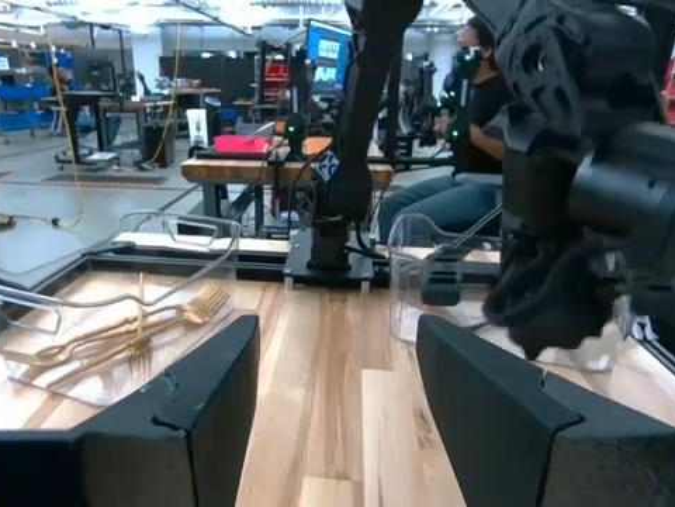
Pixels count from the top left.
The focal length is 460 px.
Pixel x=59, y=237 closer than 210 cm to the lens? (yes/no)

no

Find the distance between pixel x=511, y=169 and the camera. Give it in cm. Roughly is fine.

32

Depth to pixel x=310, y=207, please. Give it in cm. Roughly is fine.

63

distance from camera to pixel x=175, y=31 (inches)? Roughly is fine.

187

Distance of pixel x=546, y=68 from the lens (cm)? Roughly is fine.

29

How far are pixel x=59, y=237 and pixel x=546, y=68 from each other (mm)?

3750

